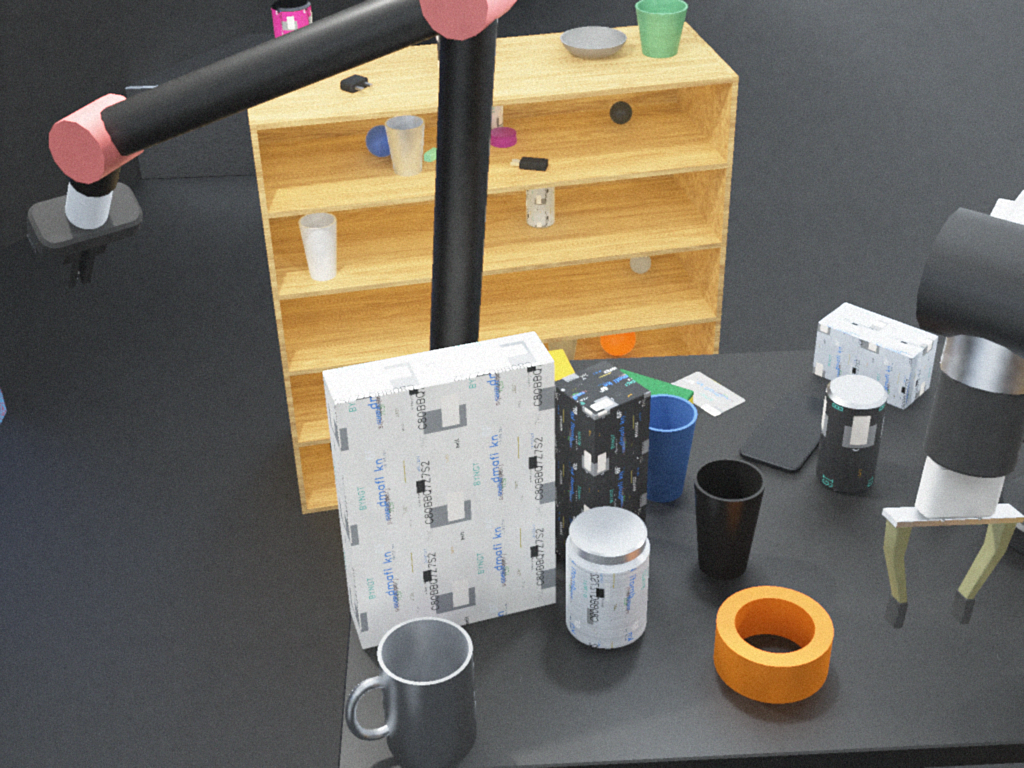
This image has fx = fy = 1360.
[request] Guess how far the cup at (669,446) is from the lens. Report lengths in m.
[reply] 1.48 meters
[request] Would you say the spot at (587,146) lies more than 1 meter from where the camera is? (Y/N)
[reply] Y
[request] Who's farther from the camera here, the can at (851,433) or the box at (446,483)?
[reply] the can
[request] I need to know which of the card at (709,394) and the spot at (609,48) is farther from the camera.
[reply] the spot at (609,48)
